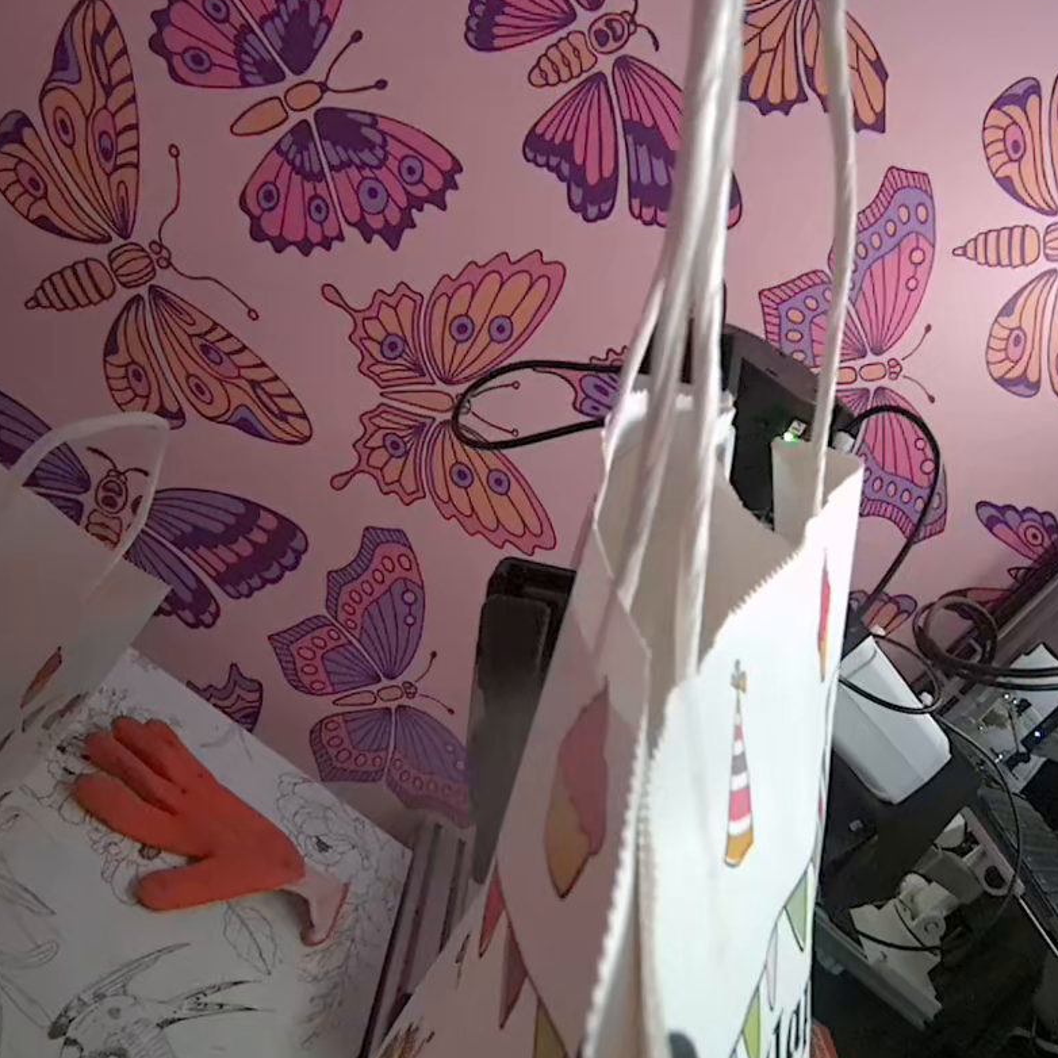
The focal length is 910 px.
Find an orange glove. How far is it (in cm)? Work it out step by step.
Pixel: (191, 816)
Edge pixels: (146, 905), (240, 801)
Apparent size = sqrt((240 - 146)**2 + (905 - 801)**2) = 140 px
Physical size ~ 9.7 cm
Distance from the camera = focal length * physical size / apparent size = 910 * 9.7 / 140 = 63.0 cm
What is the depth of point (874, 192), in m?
0.710
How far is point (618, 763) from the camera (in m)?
0.093
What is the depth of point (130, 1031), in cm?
53.3
